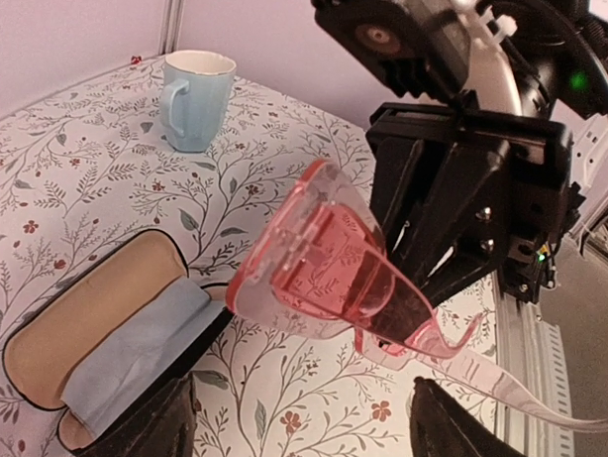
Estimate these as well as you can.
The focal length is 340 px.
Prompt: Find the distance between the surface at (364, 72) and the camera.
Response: Looks like 0.575 m.

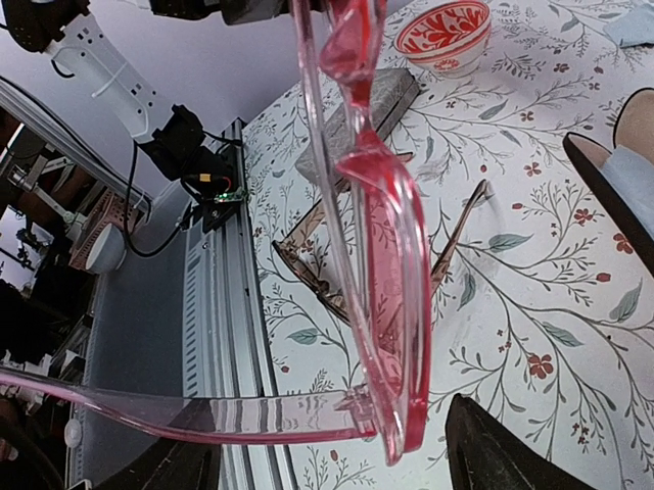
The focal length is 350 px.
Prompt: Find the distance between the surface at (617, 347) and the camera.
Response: Looks like 0.141 m.

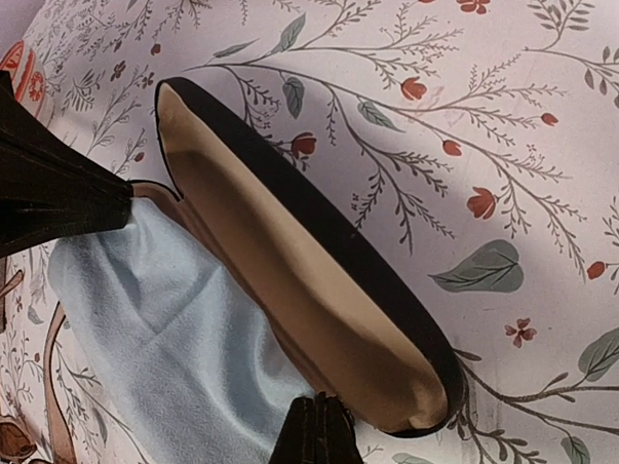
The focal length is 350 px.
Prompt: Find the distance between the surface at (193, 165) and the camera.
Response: Looks like 0.135 m.

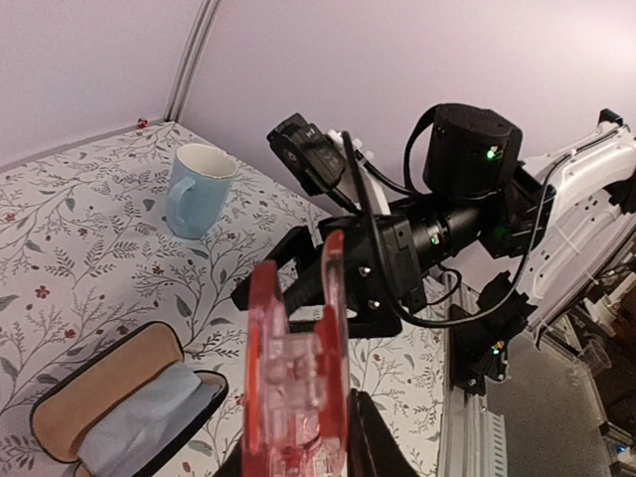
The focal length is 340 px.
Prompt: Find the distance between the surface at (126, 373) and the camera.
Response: Looks like 0.240 m.

